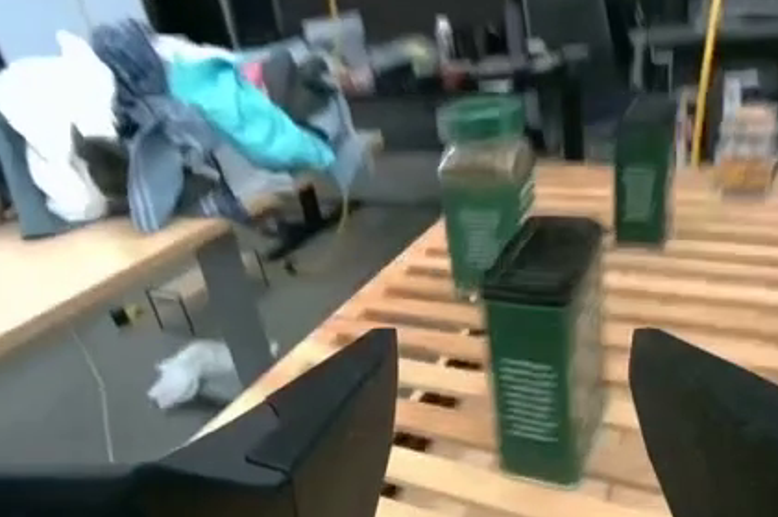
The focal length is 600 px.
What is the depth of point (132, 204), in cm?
108.1
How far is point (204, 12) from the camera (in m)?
3.826
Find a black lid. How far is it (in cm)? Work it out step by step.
Pixel: (547, 253)
Opposite edges: (499, 256), (591, 263)
Size in the image = sqrt((591 - 499)**2 + (263 - 256)**2) = 92 px
True size ~ 3.1 cm
Depth = focal length * true size / size in the image = 600 * 3.1 / 92 = 20.2 cm
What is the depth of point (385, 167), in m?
4.005
